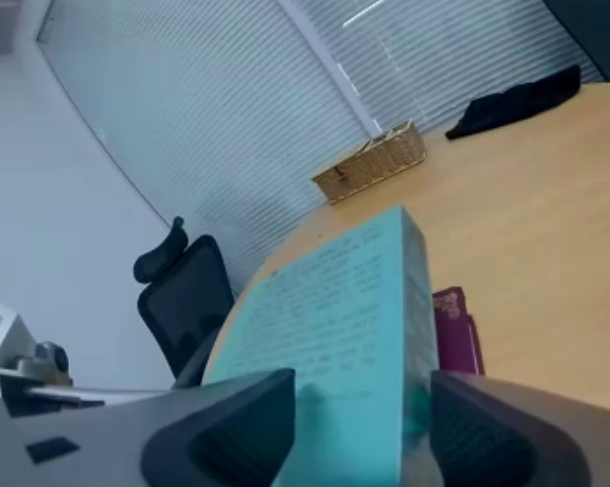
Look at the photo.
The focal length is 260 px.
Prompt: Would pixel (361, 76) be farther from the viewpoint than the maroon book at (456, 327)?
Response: Yes.

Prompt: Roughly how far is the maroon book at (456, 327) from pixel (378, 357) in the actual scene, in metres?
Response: 0.092 m.

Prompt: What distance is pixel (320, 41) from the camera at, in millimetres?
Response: 681 mm.

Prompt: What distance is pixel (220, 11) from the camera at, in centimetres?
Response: 70.2 cm.

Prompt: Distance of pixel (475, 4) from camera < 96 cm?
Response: Yes.

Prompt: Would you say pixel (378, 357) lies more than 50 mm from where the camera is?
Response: Yes.

